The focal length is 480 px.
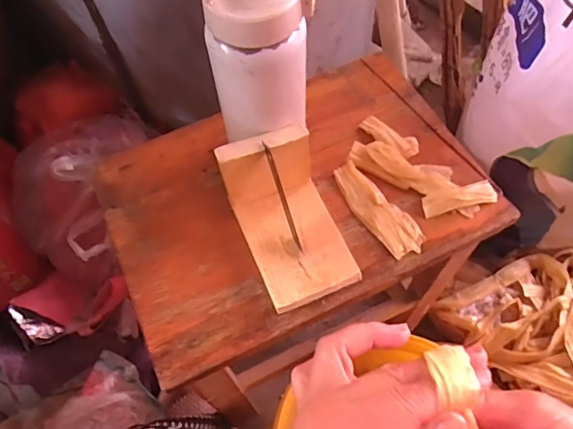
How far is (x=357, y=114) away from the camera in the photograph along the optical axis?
1.645 ft

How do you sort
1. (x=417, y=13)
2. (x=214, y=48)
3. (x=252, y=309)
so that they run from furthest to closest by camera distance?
(x=417, y=13) → (x=252, y=309) → (x=214, y=48)

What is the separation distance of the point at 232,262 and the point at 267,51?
18.6 centimetres

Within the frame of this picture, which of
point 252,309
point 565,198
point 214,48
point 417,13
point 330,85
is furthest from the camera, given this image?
point 417,13

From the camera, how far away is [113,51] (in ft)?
2.267

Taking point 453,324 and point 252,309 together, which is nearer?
point 252,309

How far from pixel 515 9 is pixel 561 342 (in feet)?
1.479

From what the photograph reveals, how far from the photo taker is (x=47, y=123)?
29.62 inches

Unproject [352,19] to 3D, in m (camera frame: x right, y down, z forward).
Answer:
(0.090, -0.267, 0.663)

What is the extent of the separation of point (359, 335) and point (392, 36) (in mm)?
409

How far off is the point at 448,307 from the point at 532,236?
0.534 feet

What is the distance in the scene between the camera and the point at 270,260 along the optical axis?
40.6 centimetres

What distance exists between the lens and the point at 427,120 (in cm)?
48.9

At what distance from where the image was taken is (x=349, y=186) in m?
0.452

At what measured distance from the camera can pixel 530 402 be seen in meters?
0.256

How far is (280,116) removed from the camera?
0.392m

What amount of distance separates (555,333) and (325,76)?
488mm

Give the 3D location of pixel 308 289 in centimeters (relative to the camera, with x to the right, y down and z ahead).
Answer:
(1.8, 6.1, 39.2)

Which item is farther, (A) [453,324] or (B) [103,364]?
(A) [453,324]

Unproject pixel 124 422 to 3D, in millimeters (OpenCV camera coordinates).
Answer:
(-194, 249, 581)

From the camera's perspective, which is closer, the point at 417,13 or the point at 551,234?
the point at 551,234

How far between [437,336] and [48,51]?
30.75 inches

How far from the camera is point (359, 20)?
68.2 cm
